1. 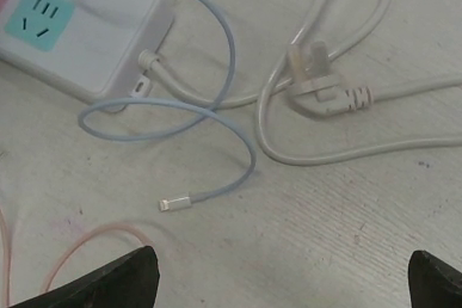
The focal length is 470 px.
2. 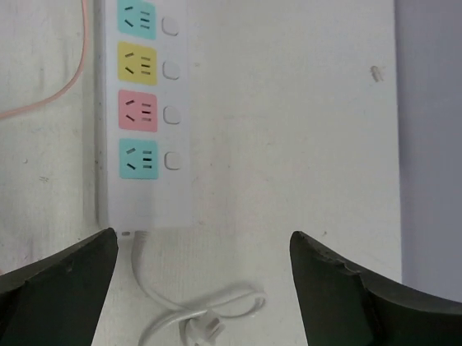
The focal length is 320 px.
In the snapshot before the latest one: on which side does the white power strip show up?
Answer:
left
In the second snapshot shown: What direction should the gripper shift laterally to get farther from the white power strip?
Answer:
right
